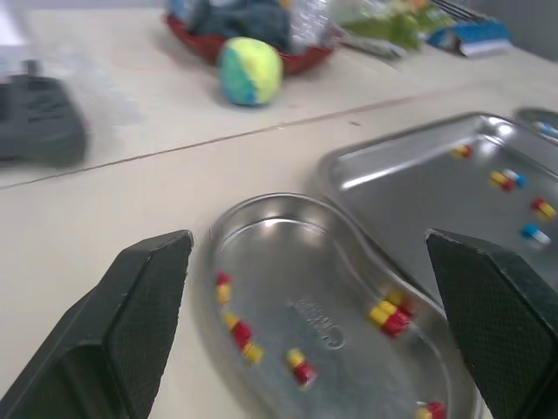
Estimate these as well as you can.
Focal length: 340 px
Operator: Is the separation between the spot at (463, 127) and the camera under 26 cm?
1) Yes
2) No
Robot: 2
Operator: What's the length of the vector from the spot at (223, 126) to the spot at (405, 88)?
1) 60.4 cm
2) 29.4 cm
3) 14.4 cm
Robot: 2
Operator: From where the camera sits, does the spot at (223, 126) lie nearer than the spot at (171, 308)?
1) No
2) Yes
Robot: 1
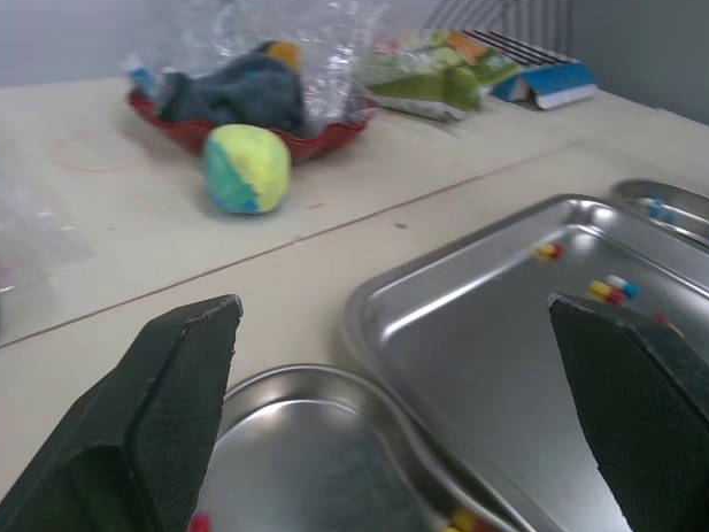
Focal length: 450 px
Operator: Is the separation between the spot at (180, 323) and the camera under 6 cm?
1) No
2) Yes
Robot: 1
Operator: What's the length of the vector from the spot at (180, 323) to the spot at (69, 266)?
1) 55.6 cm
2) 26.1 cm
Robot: 2
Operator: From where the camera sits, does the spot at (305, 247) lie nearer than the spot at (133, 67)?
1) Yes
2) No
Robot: 1
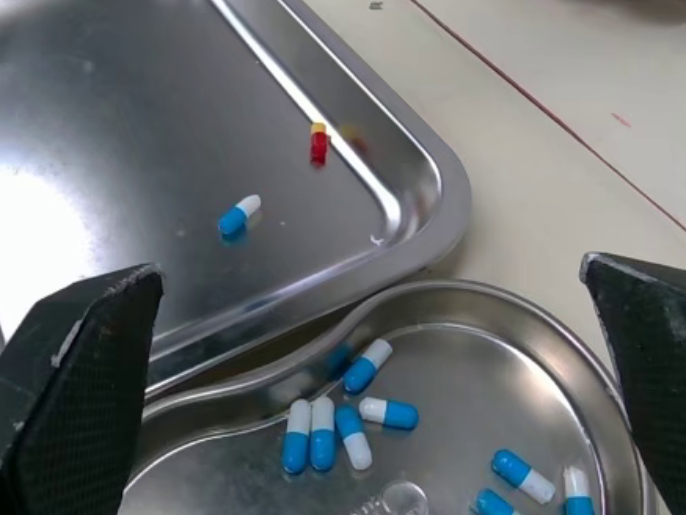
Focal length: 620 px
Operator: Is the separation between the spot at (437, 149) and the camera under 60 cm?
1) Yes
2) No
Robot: 1
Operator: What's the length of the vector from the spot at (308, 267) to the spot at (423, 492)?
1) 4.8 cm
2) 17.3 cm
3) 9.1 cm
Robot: 3
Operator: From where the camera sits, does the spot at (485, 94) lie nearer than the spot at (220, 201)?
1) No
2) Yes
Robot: 1
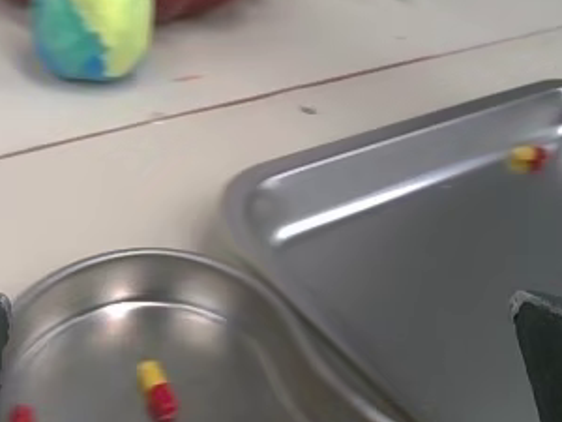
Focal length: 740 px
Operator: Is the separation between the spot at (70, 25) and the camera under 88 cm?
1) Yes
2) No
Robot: 1
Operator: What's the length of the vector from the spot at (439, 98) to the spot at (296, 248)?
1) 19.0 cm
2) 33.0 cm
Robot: 1
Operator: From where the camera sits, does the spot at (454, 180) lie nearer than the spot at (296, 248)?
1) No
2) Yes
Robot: 1
